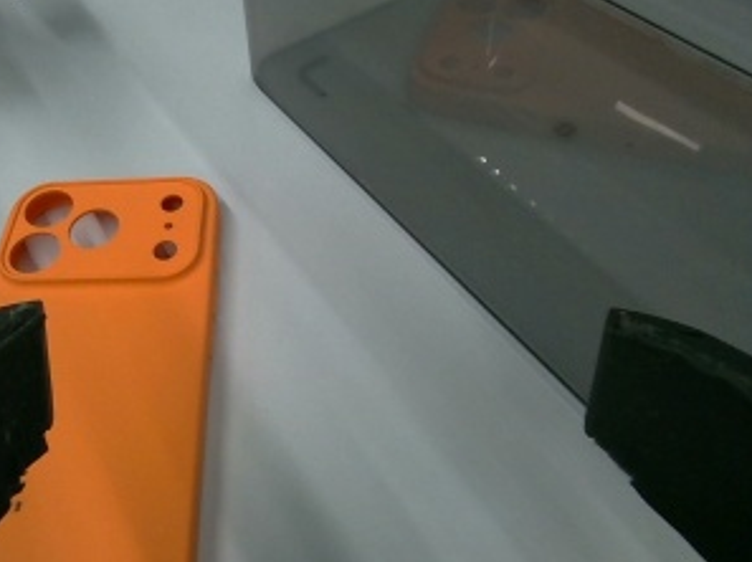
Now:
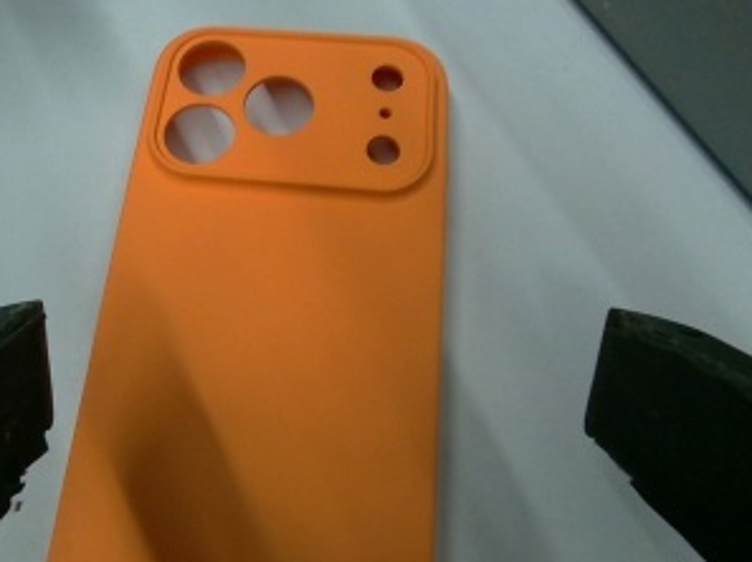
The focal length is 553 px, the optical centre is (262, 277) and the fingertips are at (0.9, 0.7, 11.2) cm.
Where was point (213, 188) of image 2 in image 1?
[43, 288]
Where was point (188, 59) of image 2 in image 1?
[35, 205]
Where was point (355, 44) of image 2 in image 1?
[150, 183]
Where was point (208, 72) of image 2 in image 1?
[48, 212]
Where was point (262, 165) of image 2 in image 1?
[78, 269]
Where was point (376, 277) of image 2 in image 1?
[157, 336]
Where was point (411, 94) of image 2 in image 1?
[188, 211]
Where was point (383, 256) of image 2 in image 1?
[163, 322]
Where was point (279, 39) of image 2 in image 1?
[98, 185]
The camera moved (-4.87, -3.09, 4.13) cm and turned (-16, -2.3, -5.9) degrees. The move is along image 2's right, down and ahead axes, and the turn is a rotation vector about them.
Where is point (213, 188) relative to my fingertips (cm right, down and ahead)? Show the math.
Match in image 1: (43, 288)
Lens distortion: small
Without the rotation = (43, 288) rotated by (16, 2.3, 5.9) degrees = (68, 109)
Disparity in x = 68 - 213 = -145 px
Pixels from centre = 68 - 262 = -194 px
Depth = (focal length * move right - pixels from centre * move ahead) / disparity = (553 * (-4.87) - (-194) * 4.13) / (-145) = (-2693.11 - (-801.22)) / (-145) = -1891.89 / (-145) = 13.0 cm
Right of the camera = (x - centre x) * depth / focal length = (213 - 262) * 13.0 / 553 = -1.2 cm
Down from the camera = (y - centre y) * depth / focal length = (188 - 277) * 13.0 / 553 = -2.1 cm
From the fingertips = (right, down, depth) - fingertips = (-1.2, -2.1, 13.0) - (0.9, 0.7, 11.2) = (-2.1, -2.8, 1.8) cm
Would the fingertips close on that exact spot? no
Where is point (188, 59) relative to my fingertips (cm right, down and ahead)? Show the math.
Match in image 1: (35, 205)
Lens distortion: small
Without the rotation = (35, 205) rotated by (16, 2.3, 5.9) degrees = (60, 16)
Disparity in x = 60 - 188 = -128 px
Pixels from centre = 60 - 262 = -202 px
Depth = (focal length * move right - pixels from centre * move ahead) / disparity = (553 * (-4.87) - (-202) * 4.13) / (-128) = (-2693.11 - (-834.26)) / (-128) = -1858.85 / (-128) = 14.5 cm
Right of the camera = (x - centre x) * depth / focal length = (188 - 262) * 14.5 / 553 = -1.9 cm
Down from the camera = (y - centre y) * depth / focal length = (59 - 277) * 14.5 / 553 = -5.7 cm
From the fingertips = (right, down, depth) - fingertips = (-1.9, -5.7, 14.5) - (0.9, 0.7, 11.2) = (-2.8, -6.4, 3.3) cm
Would the fingertips close on that exact spot? no
